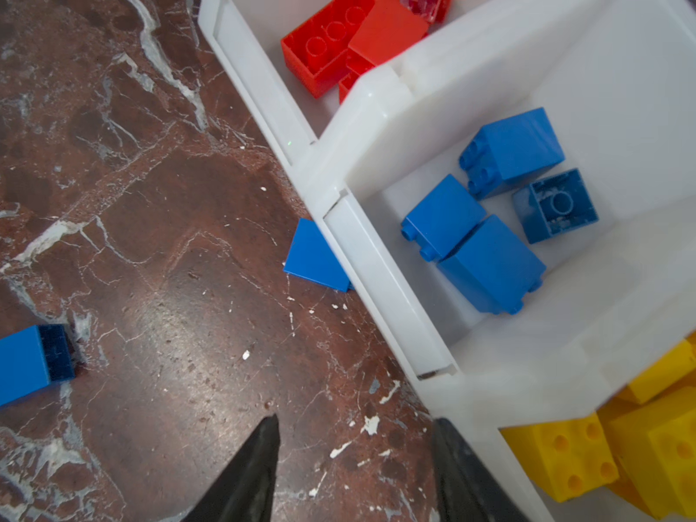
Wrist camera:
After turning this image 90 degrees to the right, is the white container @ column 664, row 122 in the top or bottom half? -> bottom
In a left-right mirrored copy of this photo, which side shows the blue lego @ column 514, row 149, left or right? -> left
